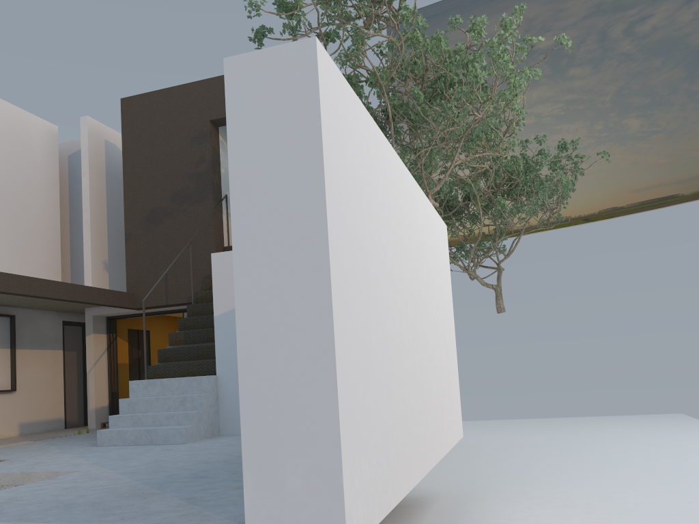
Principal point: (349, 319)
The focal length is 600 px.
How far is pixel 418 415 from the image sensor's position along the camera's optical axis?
435 centimetres

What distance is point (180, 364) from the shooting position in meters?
7.74

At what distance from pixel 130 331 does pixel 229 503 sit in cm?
944

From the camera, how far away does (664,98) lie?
1716cm

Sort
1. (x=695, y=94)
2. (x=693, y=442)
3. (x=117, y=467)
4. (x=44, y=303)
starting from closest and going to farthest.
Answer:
(x=117, y=467) < (x=693, y=442) < (x=44, y=303) < (x=695, y=94)

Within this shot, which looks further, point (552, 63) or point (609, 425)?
point (552, 63)

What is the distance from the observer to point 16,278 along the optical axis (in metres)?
7.98

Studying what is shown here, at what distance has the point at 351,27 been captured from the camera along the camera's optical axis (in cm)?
824

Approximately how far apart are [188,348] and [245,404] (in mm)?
5448

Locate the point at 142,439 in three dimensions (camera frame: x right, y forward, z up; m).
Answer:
(-2.32, 6.74, -1.34)

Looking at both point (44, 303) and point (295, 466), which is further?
point (44, 303)

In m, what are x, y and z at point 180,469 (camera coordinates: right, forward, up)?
(-1.31, 4.68, -1.17)

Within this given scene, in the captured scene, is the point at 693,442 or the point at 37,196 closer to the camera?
the point at 693,442

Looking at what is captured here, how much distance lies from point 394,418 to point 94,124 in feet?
33.7

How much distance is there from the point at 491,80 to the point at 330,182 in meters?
19.8

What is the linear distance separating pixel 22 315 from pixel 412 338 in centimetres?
863

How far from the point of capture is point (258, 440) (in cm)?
277

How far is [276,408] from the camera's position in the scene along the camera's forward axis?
9.03 feet

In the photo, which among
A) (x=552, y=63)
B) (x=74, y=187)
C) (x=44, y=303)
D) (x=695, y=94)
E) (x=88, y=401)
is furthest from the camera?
(x=552, y=63)

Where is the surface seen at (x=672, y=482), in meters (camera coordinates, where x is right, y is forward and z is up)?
(3.53, 6.58, -1.79)

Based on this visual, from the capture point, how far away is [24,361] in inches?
410

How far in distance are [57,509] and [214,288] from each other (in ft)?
14.0

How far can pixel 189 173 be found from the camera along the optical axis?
1016 centimetres
